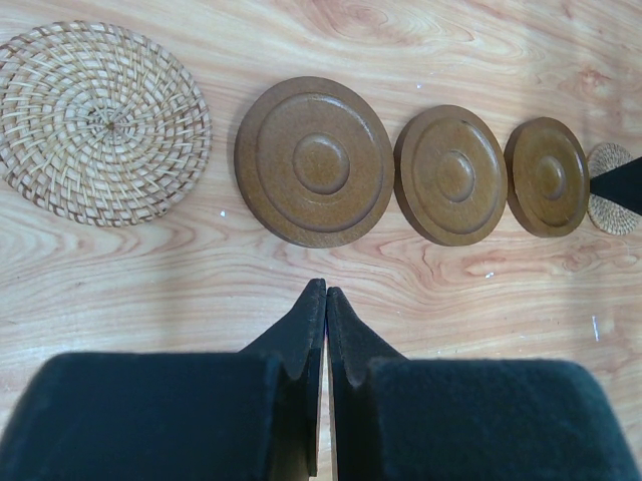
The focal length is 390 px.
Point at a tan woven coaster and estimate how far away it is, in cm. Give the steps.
Pixel: (105, 127)
Edges: (105, 24), (105, 225)
Span in pixels = 225 - 24 = 201 px
Real span: about 10.8 cm
Depth = focal length * real span / span in pixels = 390 * 10.8 / 201 = 21.0 cm
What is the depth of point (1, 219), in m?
0.185
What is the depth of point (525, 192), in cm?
33.7
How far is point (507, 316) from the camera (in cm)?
33.2
